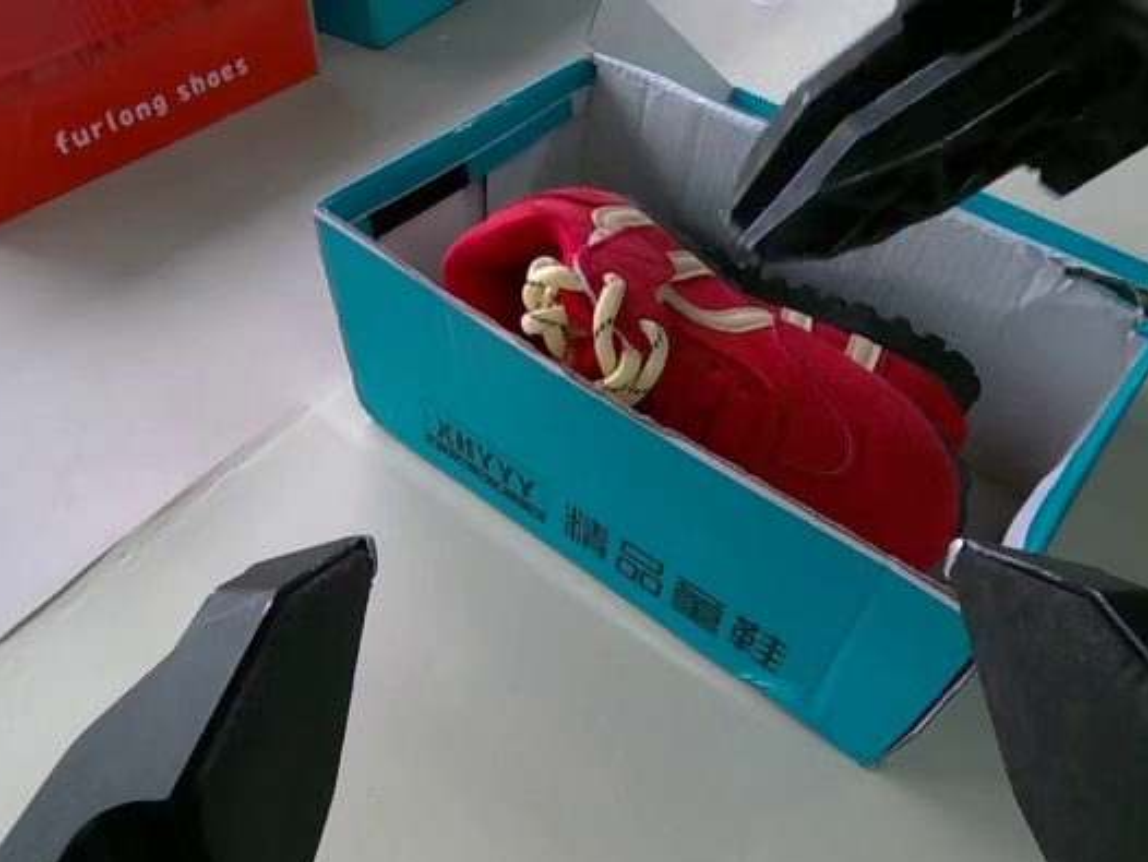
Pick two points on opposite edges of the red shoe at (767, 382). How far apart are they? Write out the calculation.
Actual size ≈ 15.7 cm
Opposite edges: (484, 221), (960, 492)
Apparent size = √((960 − 484)² + (492 − 221)²) = 548 px
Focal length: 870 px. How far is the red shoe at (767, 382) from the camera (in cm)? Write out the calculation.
Depth = focal length × actual size / apparent size = 870 × 15.7 / 548 = 24.9 cm
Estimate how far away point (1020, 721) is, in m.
0.087
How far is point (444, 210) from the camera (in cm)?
29.2
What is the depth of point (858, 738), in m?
0.241
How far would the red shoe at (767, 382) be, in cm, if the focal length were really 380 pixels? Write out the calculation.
Depth = focal length × actual size / apparent size = 380 × 15.7 / 548 = 10.9 cm
